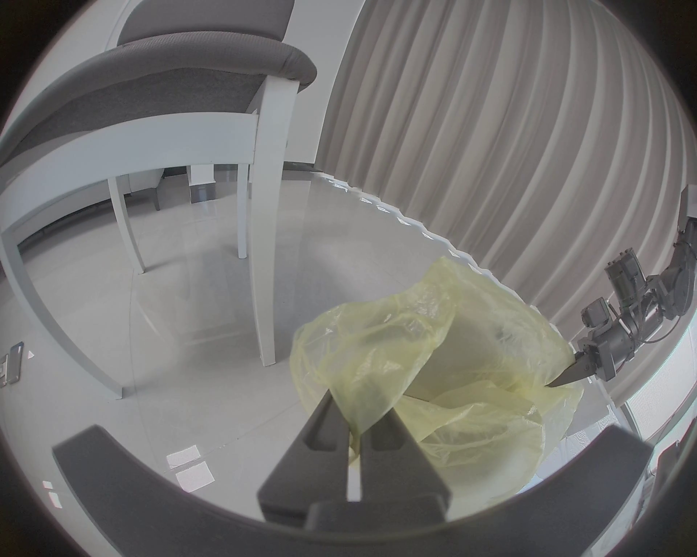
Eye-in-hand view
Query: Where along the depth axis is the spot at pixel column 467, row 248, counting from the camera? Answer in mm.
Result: Roughly 1112 mm from the viewpoint.
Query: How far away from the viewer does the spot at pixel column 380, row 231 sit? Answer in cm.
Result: Maybe 103.8 cm.
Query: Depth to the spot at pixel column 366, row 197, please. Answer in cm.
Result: Estimated at 155.1 cm.
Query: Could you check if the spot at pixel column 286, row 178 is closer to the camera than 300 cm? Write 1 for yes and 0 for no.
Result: 1
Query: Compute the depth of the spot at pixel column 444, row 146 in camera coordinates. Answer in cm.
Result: I'd say 98.6 cm.
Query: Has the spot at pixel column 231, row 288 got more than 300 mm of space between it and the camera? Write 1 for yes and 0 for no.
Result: 1
